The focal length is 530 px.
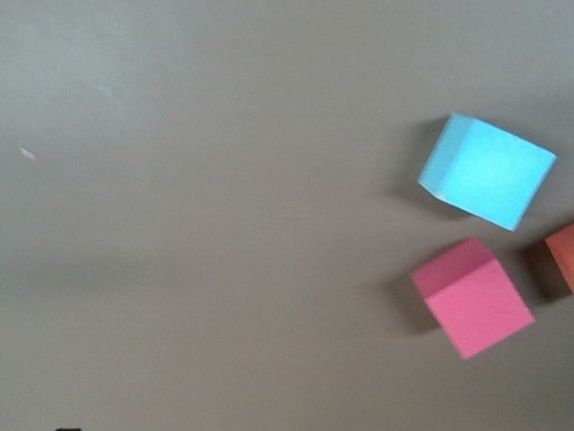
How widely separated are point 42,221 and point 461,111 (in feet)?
1.18

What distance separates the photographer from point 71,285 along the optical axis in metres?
0.47

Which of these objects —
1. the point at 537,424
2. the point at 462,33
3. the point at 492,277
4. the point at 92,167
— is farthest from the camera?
the point at 537,424

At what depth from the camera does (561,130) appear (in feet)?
1.37

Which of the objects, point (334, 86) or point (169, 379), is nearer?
point (334, 86)

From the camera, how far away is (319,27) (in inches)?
16.10

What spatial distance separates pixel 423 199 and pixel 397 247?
0.147 ft

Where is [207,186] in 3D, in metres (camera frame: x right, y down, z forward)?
(-0.066, -0.024, 0.441)

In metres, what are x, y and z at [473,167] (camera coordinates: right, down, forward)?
(0.128, -0.033, 0.370)

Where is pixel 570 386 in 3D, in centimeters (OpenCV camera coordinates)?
(25.5, 15.4, 46.8)

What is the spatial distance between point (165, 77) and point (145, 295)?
188 mm

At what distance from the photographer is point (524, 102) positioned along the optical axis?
1.361ft

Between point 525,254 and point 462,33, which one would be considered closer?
point 462,33

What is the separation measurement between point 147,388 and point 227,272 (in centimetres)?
14.4

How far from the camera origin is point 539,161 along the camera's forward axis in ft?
1.21

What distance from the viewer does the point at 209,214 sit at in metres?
0.45

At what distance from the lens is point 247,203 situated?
44.3 centimetres

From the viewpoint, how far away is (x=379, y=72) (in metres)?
0.41

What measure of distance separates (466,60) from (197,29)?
0.674 feet

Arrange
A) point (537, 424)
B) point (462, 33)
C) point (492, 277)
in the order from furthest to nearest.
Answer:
1. point (537, 424)
2. point (462, 33)
3. point (492, 277)

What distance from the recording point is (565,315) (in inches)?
17.84

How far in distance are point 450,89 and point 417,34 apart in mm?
48

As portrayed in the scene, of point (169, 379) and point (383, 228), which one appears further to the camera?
point (169, 379)
